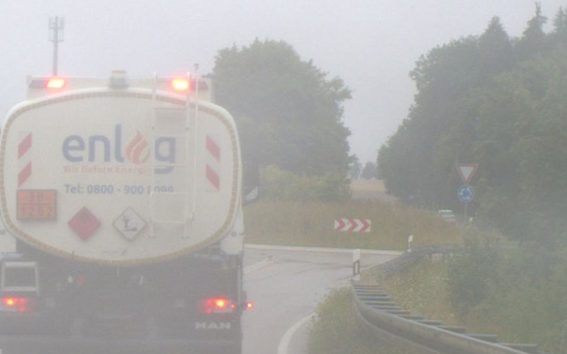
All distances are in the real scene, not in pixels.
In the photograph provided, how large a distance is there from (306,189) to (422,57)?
1669 mm

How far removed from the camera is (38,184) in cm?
2402

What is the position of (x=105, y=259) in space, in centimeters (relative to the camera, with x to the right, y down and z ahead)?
(-172, 79, 2398)

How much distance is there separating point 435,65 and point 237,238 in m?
2.51

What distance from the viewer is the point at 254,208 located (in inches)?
950

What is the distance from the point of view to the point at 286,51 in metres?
24.0

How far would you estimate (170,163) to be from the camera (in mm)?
23915

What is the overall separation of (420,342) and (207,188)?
251 cm

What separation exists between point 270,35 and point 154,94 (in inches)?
49.2

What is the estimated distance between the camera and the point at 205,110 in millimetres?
23986

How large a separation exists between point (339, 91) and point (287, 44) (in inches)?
26.2

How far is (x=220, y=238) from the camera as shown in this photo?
2393cm

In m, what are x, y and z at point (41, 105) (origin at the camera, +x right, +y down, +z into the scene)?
(-2.35, -0.69, 24.09)

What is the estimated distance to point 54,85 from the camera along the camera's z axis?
24058 millimetres

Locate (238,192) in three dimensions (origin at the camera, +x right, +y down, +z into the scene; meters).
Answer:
(-0.44, 0.15, 24.03)

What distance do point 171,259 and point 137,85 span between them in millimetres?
1699

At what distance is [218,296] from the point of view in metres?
23.9

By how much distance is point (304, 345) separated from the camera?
23941mm
